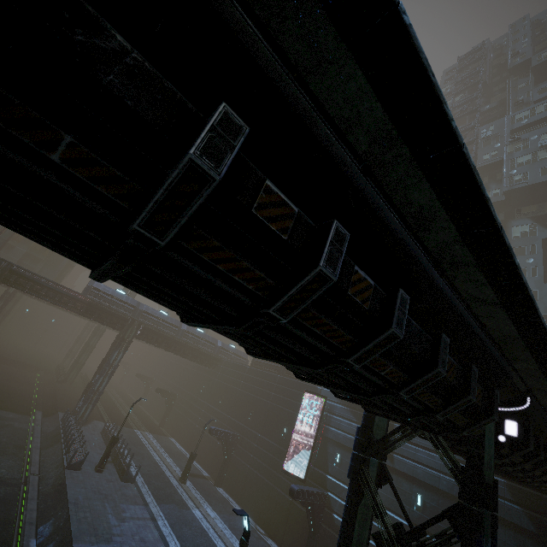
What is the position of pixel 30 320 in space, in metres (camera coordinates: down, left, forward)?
(12.26, 62.85, 70.69)

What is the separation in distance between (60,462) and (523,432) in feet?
94.0

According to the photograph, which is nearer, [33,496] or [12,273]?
[33,496]

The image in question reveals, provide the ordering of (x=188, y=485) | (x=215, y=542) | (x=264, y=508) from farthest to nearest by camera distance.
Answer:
(x=188, y=485), (x=264, y=508), (x=215, y=542)

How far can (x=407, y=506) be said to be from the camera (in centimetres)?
1688

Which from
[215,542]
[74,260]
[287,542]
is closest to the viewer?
[74,260]

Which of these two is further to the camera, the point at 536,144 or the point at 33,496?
the point at 536,144

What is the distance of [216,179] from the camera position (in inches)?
70.9

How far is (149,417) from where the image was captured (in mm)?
44656

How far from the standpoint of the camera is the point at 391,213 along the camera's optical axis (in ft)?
9.92

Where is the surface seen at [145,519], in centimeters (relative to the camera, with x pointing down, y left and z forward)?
(1598, 831, 1778)

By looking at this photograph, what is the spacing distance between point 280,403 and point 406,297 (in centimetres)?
2771

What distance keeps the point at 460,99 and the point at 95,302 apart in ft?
235

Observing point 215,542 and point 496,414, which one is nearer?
point 496,414

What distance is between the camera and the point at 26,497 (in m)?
16.1

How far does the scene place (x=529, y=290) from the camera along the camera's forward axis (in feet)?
12.5

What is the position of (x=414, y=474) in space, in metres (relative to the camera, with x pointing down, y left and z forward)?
(12.68, -8.91, 17.23)

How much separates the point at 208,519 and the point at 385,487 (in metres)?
13.4

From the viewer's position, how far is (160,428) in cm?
4050

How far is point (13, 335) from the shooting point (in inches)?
2699

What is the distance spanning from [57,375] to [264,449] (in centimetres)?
3905

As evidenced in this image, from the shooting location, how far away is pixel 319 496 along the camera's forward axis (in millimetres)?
19641

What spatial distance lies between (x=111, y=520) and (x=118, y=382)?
192ft
